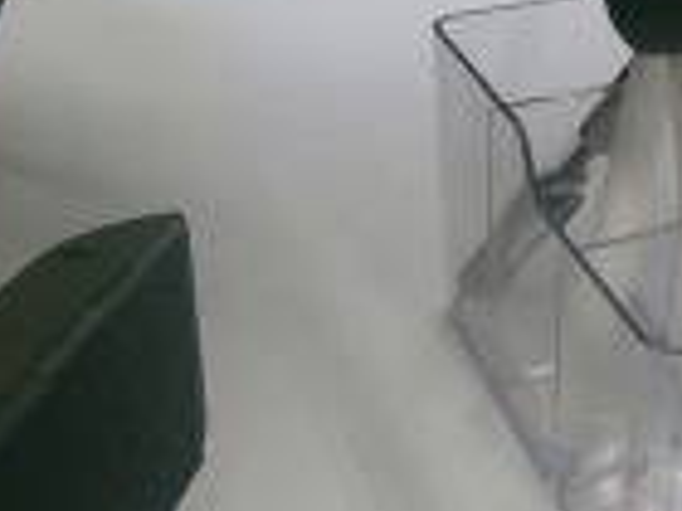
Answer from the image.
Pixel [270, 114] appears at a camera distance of 45 cm.
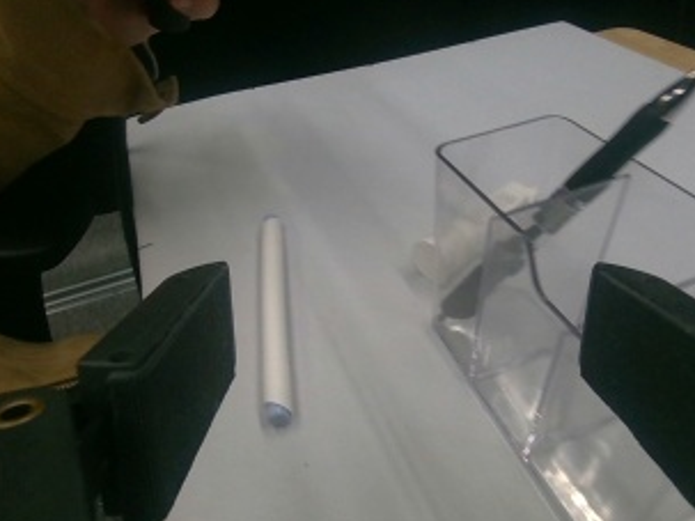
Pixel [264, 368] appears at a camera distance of 23 cm.
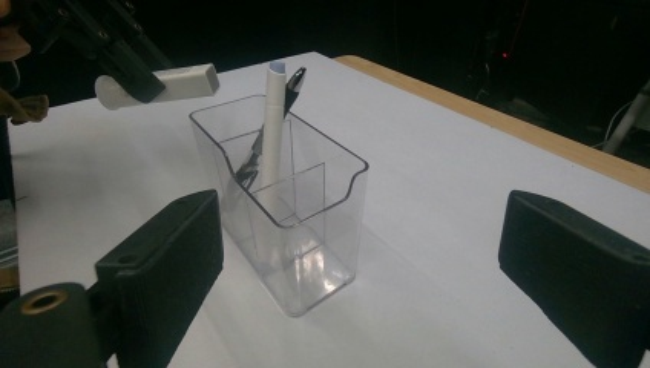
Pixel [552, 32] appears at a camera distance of 164 cm.
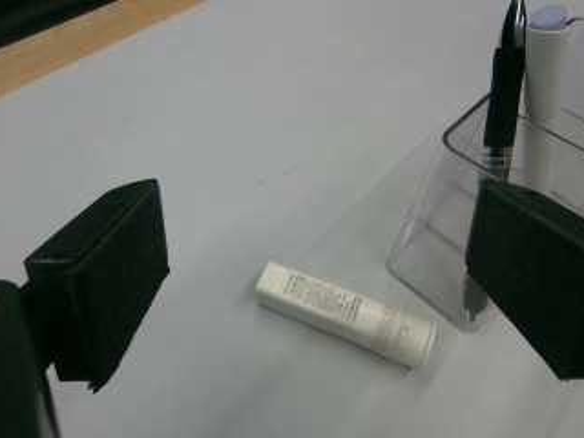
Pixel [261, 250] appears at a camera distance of 23 cm.
